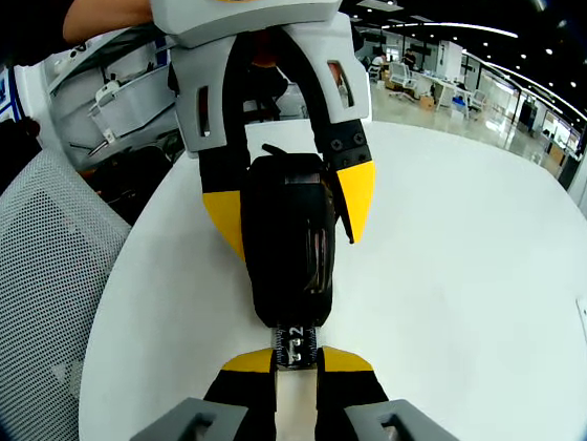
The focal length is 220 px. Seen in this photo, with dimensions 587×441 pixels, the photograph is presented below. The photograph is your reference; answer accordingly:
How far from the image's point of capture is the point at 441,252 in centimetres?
15.8

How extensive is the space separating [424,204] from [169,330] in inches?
10.10

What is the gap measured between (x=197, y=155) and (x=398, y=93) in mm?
4287

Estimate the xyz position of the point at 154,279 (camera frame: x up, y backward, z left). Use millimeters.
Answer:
(-49, -160, 121)

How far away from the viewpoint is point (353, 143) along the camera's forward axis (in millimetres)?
105

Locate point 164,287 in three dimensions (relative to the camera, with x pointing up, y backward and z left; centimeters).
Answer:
(-5.3, -15.4, 10.7)

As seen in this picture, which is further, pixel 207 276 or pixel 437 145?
pixel 437 145

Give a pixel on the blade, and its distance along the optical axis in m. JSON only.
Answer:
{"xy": [296, 345], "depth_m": 0.111}

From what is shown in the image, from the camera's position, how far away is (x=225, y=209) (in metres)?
0.118

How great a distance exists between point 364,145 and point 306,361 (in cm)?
12.0

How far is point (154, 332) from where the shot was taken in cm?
12.7

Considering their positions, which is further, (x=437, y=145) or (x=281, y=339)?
(x=437, y=145)

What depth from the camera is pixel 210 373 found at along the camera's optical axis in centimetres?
10.8

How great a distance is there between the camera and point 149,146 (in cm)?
78.2

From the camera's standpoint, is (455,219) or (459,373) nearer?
(459,373)

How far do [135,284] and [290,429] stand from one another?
17.1cm

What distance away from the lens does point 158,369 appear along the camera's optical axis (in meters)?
0.107

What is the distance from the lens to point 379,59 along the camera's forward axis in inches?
133.23
